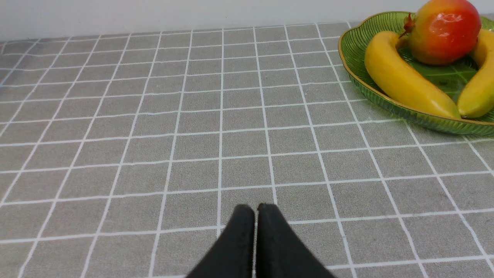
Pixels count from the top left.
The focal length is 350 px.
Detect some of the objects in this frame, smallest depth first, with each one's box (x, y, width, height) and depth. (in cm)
- yellow banana: [364, 31, 97, 88], 36.2 cm
- red mango: [402, 0, 80, 65], 39.9 cm
- green bowl: [338, 12, 156, 124], 43.6 cm

